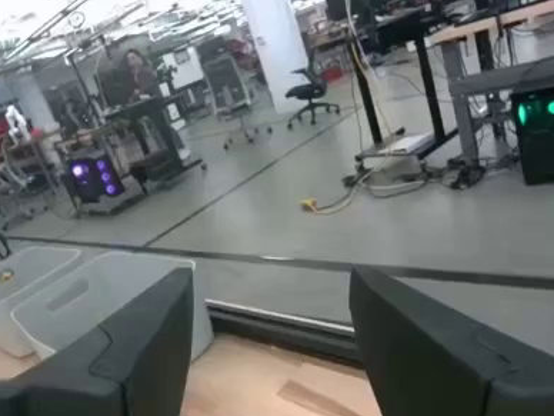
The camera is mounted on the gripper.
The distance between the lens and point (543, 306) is 1641 millimeters.
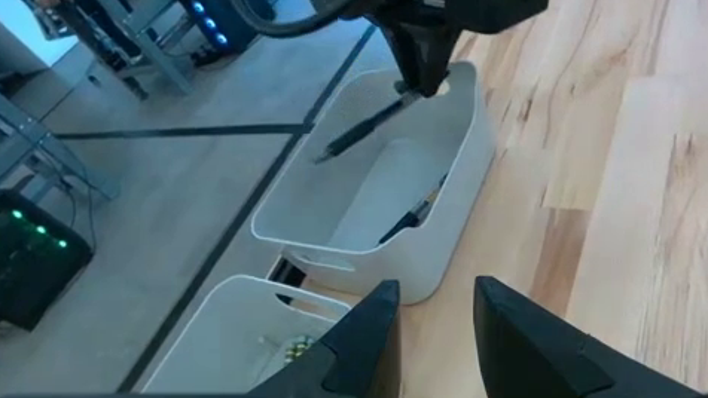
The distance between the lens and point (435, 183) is 433 millimeters.
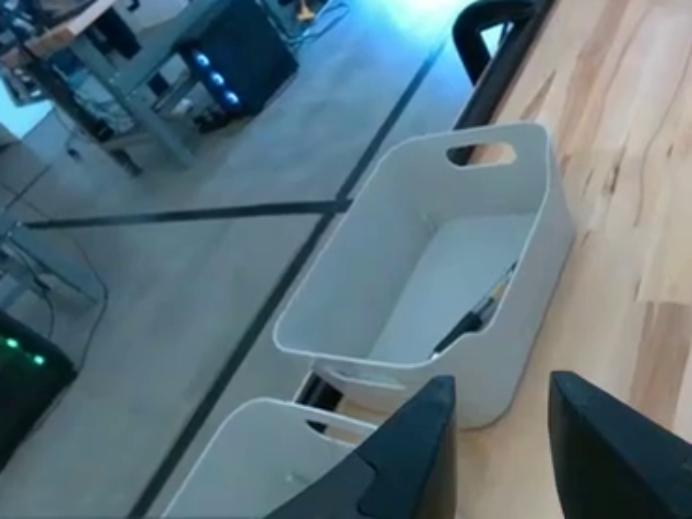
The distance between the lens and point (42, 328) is 3014 millimeters.
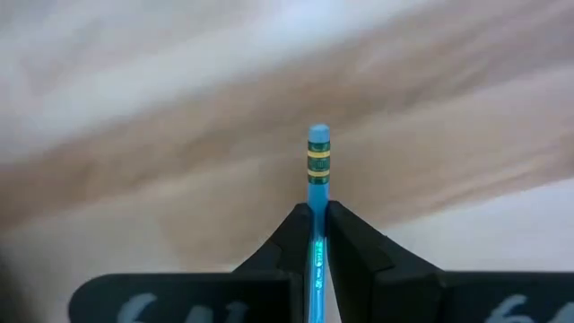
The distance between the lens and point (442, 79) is 107 millimeters.
